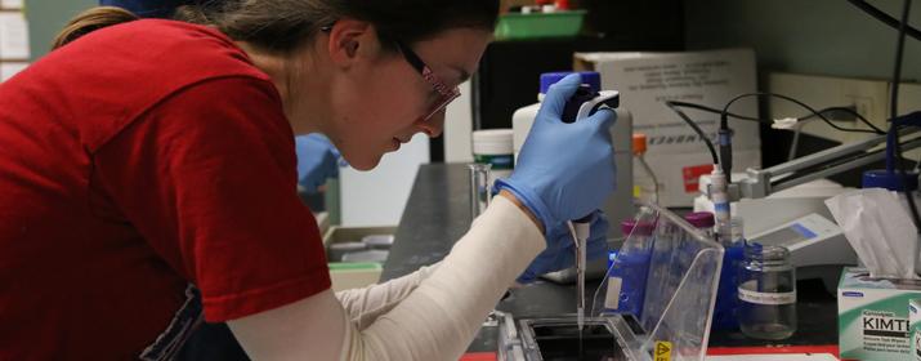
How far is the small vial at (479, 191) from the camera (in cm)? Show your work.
Edges: (474, 163), (476, 217)
True span ≈ 9.0 cm
Span in pixels = √((476 − 474)² + (217 − 163)²) = 54 px
Focal length ≈ 910 px
Depth = focal length × true span ÷ span in pixels = 910 × 9.0 ÷ 54 = 151.7 cm
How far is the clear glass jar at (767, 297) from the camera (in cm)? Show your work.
Edges: (767, 245), (767, 340)
True span ≈ 12.6 cm
Span in pixels = 340 − 245 = 95 px
Depth = focal length × true span ÷ span in pixels = 910 × 12.6 ÷ 95 = 120.7 cm
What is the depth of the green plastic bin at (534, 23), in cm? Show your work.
Edges: (496, 27), (583, 23)
True span ≈ 27.3 cm
Span in pixels = √((583 − 496)² + (27 − 23)²) = 87 px
Depth = focal length × true span ÷ span in pixels = 910 × 27.3 ÷ 87 = 285.6 cm
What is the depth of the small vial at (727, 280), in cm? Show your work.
Edges: (733, 217), (725, 330)
True span ≈ 15.6 cm
Span in pixels = √((733 − 725)² + (330 − 217)²) = 113 px
Depth = focal length × true span ÷ span in pixels = 910 × 15.6 ÷ 113 = 125.6 cm
